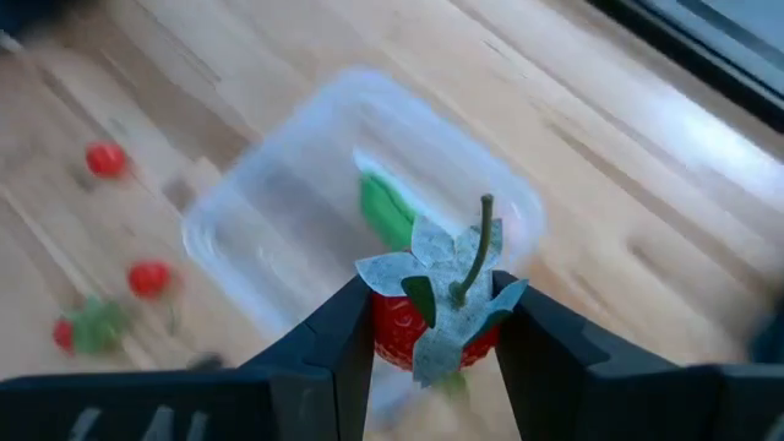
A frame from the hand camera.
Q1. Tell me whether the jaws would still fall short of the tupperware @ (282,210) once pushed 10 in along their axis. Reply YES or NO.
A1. NO

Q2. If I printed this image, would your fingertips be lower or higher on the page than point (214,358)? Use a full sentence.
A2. The fingertips are higher in the image.

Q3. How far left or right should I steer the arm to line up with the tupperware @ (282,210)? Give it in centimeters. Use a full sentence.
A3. In the left-right direction, the tupperware @ (282,210) is displaced from the claw by 10.3 cm to the left.

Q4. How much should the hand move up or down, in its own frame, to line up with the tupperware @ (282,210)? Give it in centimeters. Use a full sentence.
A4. For the arm to point straight at the tupperware @ (282,210), its up/down shift in gripper coordinates is 4.4 cm down.

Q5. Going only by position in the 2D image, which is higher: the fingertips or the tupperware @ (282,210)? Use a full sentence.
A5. The tupperware @ (282,210) is higher in the 2D image.

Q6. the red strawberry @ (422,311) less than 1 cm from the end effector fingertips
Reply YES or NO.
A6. NO

